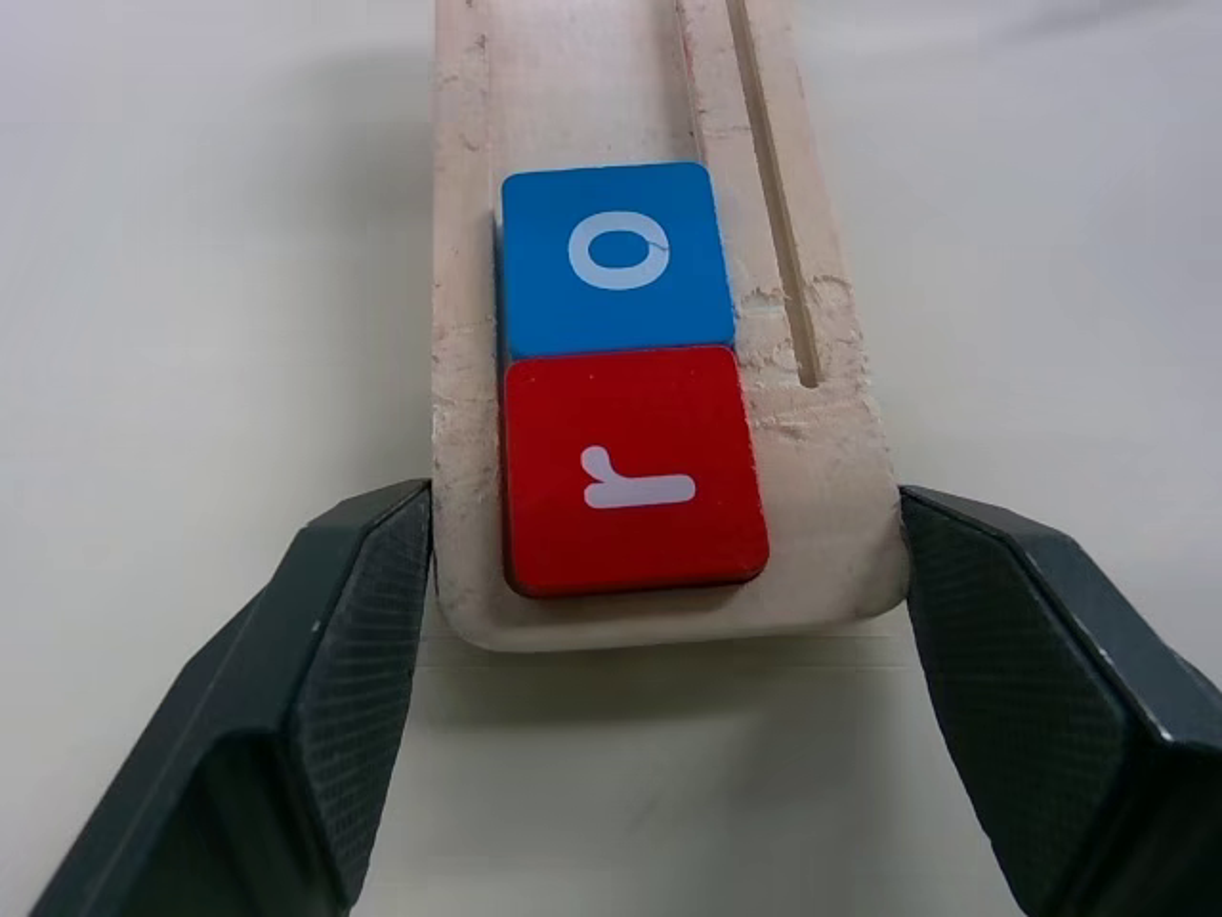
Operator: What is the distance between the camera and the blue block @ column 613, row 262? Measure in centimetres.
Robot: Estimated at 10.7 cm.
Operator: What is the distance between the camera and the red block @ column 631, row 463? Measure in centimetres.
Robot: Estimated at 9.4 cm.
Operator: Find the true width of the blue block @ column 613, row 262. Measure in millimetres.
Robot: Close to 31 mm.
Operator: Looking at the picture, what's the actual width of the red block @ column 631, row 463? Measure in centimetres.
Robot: About 3.0 cm across.
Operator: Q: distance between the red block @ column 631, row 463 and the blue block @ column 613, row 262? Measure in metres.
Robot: Straight line: 0.032 m.
